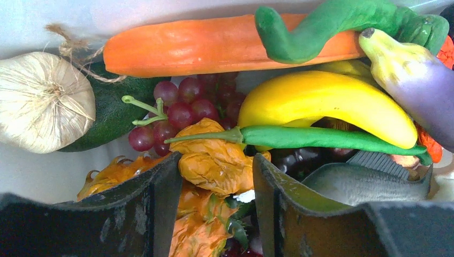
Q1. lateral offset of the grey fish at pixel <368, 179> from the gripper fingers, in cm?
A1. 13.1cm right.

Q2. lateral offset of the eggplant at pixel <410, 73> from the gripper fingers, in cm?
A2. 12.6cm right.

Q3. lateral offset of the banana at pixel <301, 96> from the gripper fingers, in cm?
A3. 5.7cm right.

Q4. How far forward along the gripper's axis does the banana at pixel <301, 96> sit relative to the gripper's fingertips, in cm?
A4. About 3.6cm.

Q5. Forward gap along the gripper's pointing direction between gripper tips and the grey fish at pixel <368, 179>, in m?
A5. About 0.015m.

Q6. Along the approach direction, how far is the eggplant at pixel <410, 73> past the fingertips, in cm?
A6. About 4.3cm.

